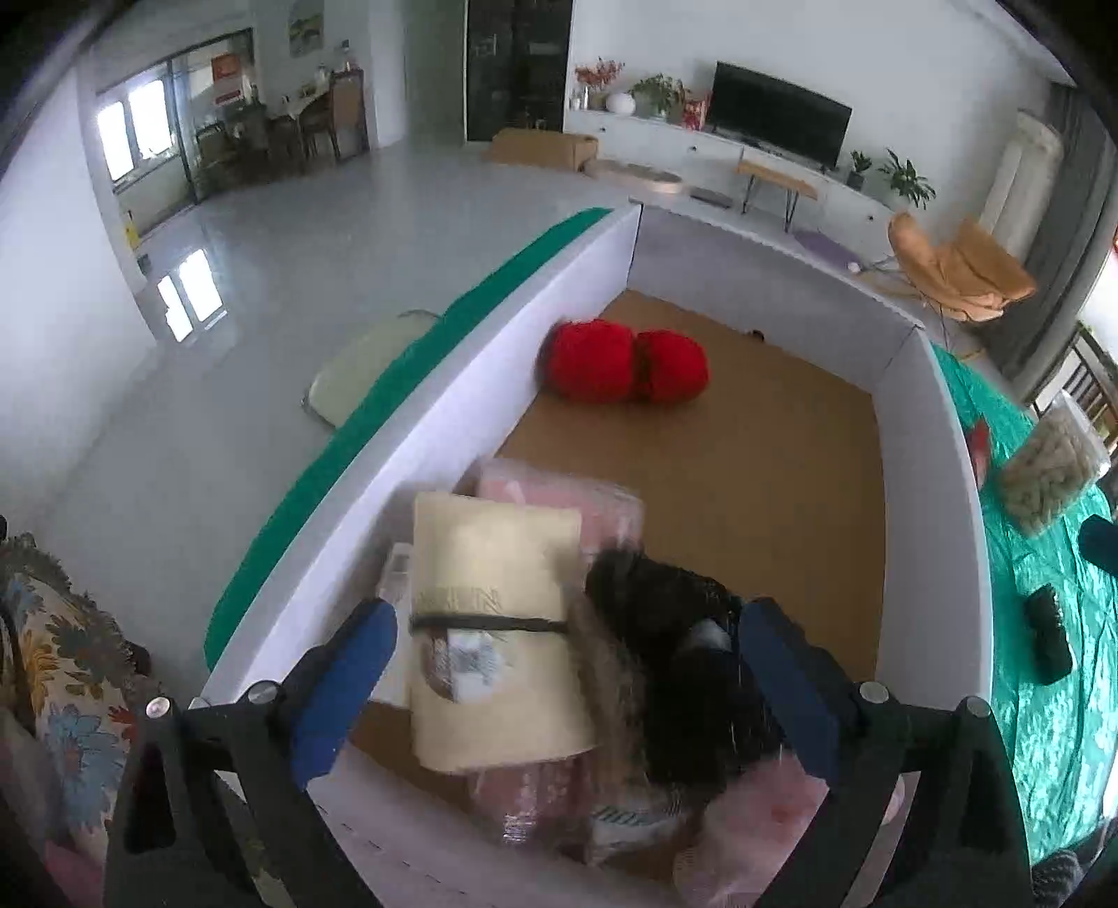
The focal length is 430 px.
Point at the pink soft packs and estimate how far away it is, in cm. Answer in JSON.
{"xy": [594, 506], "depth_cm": 25.4}
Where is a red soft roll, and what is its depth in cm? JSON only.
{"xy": [622, 360], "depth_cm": 30.0}
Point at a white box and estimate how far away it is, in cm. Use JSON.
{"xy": [448, 392], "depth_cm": 21.3}
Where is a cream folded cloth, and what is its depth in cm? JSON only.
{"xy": [491, 628], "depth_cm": 16.9}
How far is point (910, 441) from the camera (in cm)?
27.7
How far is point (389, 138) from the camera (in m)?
2.79
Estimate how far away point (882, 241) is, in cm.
188.1
